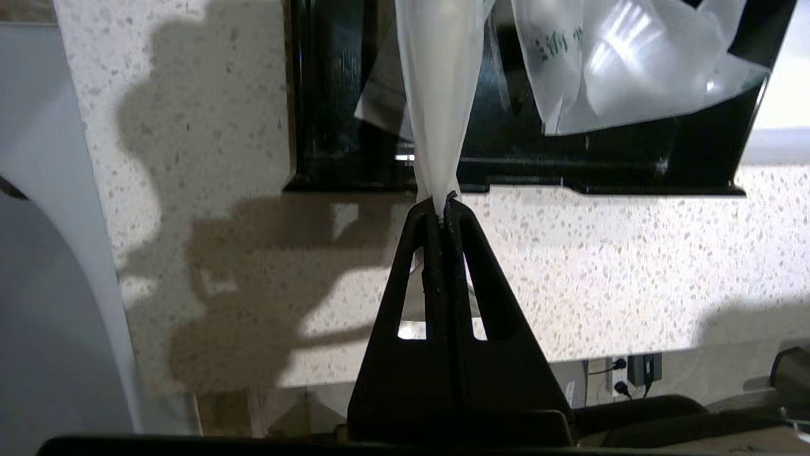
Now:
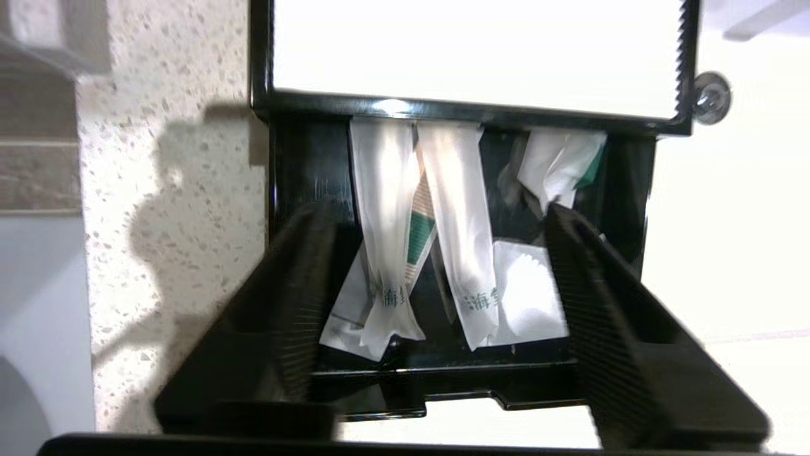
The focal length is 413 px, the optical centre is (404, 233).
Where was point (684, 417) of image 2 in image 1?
on the gripper
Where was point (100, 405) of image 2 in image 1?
[104, 186]
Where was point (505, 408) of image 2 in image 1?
[583, 193]
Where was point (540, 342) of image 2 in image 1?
[619, 136]
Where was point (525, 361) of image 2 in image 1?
[598, 160]
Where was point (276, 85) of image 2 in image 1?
out of view
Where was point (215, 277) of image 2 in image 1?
[221, 28]
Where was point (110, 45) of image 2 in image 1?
out of view
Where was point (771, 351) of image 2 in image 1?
out of view
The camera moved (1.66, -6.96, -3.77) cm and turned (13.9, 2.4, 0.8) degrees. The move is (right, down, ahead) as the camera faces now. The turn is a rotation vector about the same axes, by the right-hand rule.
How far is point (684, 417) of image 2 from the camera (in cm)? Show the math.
Same point in image 1: it moves with the camera, so can't triangulate
Depth by eye ~ 6.6 cm
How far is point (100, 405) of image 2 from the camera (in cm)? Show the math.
Same point in image 1: (104, 186)
Lens distortion: small
With the camera's turn undone = (104, 186) rotated by (-13.9, -2.4, -0.8) degrees = (76, 291)
Disparity in y = 291 - 405 = -114 px
Pixels from centre = 291 - 233 = 58 px
Depth = (focal length * move down - pixels from centre * move ahead) / disparity = (413 * (-6.96) - 58 * (-3.77)) / (-114) = (-2874.48 - (-218.66)) / (-114) = -2655.82 / (-114) = 23.3 cm
